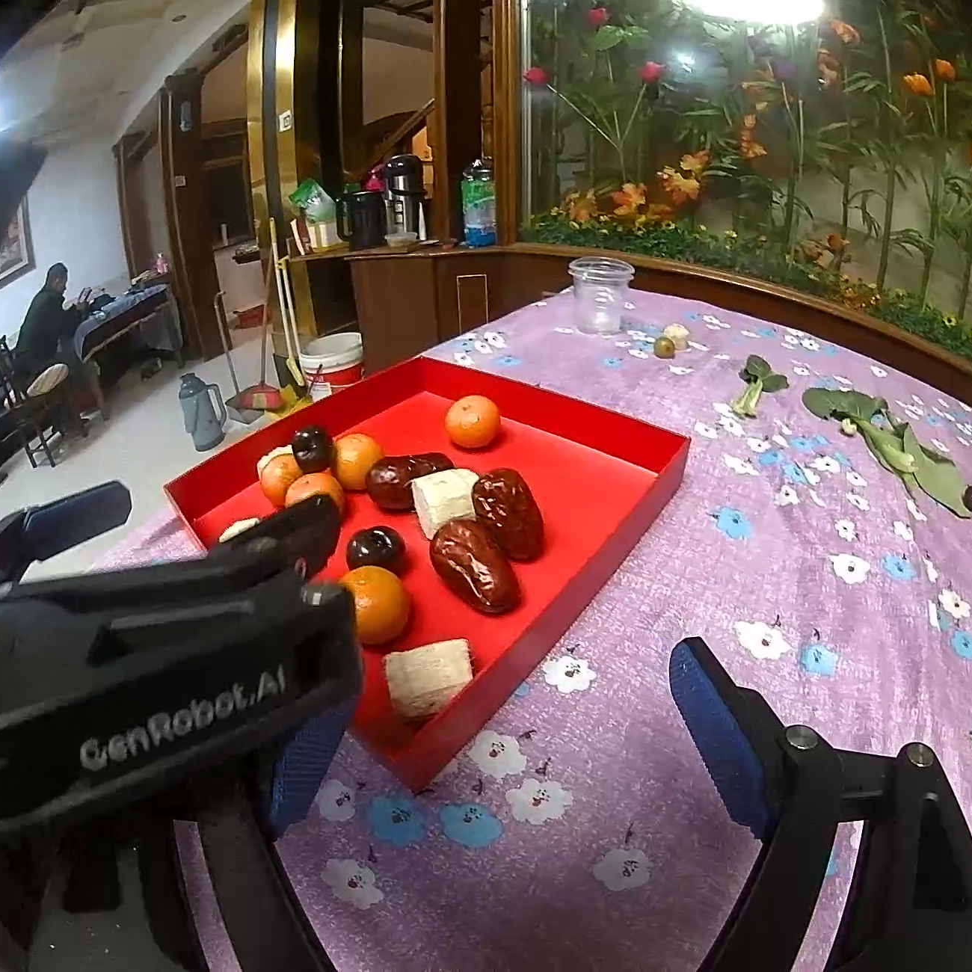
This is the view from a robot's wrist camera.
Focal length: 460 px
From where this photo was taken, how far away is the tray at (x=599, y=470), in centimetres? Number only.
29.0

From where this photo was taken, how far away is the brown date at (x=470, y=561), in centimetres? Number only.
19.6

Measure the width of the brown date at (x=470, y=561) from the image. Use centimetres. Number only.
2.9

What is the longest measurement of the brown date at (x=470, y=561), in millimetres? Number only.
47

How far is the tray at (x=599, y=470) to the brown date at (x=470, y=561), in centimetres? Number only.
12.9

